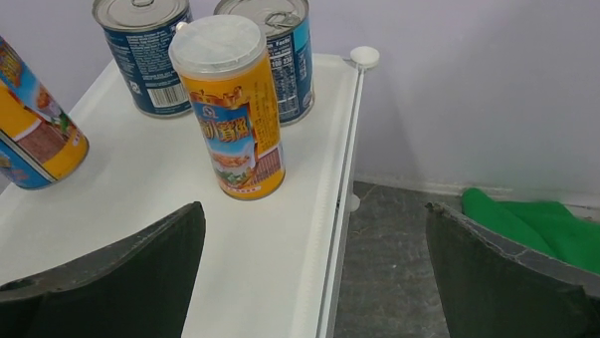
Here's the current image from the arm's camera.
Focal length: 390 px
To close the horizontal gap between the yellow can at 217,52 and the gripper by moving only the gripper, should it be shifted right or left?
left
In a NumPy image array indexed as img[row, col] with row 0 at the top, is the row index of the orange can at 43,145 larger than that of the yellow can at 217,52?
yes
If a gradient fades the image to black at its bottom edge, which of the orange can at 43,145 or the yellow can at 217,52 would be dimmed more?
the orange can
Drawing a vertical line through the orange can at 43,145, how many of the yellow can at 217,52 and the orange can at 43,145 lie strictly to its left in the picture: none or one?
none
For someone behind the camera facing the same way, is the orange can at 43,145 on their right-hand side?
no
